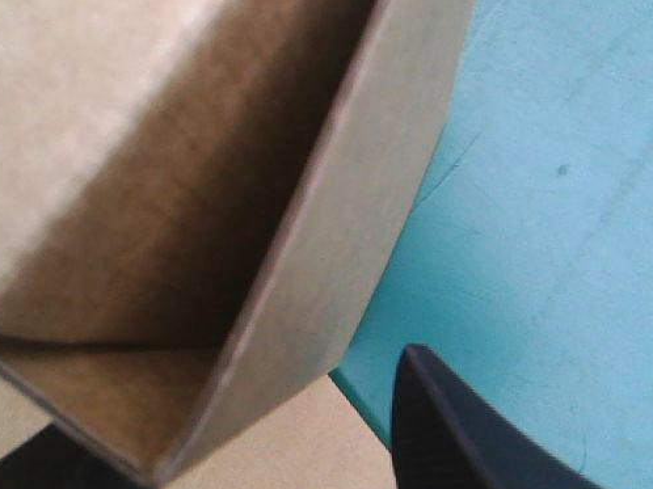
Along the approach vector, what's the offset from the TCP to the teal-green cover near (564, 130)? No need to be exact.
0.13 m.
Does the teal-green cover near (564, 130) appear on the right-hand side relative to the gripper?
Yes.
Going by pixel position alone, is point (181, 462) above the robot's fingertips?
No.
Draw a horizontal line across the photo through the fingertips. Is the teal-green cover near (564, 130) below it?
No.
